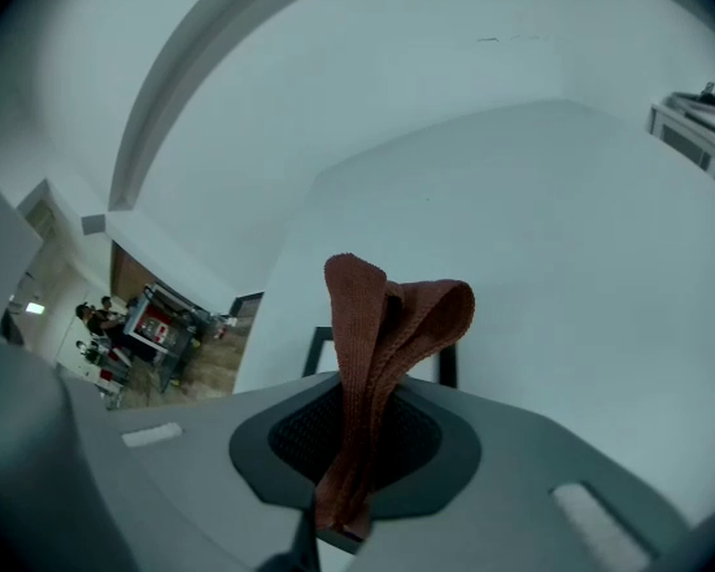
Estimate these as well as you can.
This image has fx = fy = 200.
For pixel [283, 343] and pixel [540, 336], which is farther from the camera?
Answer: Pixel [283, 343].
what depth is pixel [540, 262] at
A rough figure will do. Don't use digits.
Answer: Fourteen centimetres.
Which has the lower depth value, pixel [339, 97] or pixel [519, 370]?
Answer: Pixel [519, 370].
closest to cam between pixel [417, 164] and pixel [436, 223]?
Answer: Pixel [436, 223].
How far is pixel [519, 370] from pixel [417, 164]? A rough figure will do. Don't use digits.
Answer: Forty centimetres.
